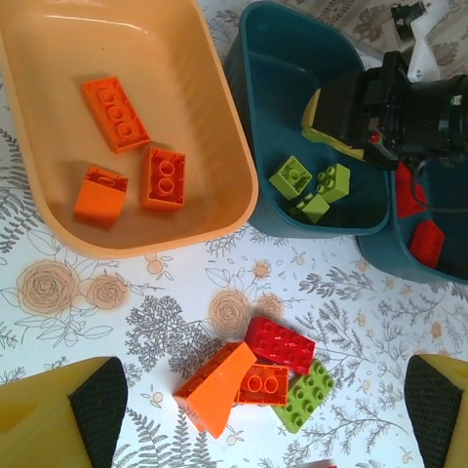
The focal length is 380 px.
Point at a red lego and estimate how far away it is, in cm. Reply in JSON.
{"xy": [279, 343], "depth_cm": 33.6}
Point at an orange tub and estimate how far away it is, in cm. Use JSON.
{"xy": [175, 89], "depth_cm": 36.4}
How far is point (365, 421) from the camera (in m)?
0.384
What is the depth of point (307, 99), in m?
0.463
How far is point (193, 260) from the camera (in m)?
0.337
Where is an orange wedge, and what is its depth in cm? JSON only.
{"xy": [214, 388], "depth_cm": 28.4}
